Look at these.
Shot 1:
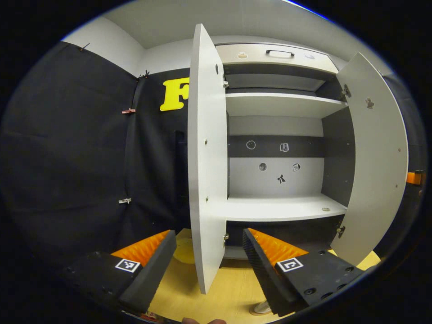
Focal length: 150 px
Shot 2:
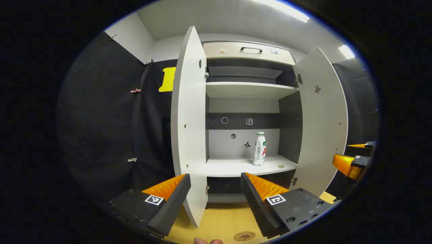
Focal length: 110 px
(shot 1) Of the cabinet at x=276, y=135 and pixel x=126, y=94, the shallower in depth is the cabinet at x=276, y=135.
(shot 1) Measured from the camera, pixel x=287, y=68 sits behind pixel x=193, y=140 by 205 millimetres.
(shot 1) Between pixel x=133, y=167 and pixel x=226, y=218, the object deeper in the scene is pixel x=133, y=167.
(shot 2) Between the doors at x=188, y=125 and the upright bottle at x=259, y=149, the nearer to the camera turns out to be the doors.
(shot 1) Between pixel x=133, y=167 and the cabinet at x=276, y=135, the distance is 932 millimetres.
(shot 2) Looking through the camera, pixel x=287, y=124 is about 562 millimetres away.
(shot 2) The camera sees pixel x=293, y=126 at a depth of 498 millimetres.
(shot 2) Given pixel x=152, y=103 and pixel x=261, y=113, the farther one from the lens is pixel x=152, y=103.
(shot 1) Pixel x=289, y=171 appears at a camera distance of 635 millimetres.
